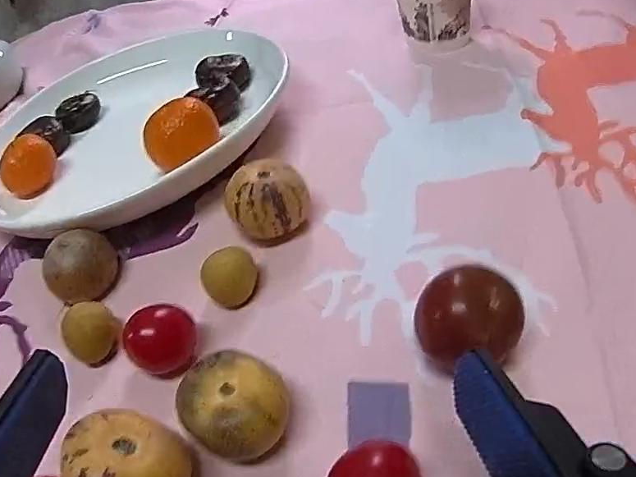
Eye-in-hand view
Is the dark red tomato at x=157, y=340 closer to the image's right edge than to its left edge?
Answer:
no
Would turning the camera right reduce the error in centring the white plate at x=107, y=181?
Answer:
no
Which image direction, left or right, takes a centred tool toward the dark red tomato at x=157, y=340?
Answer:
left
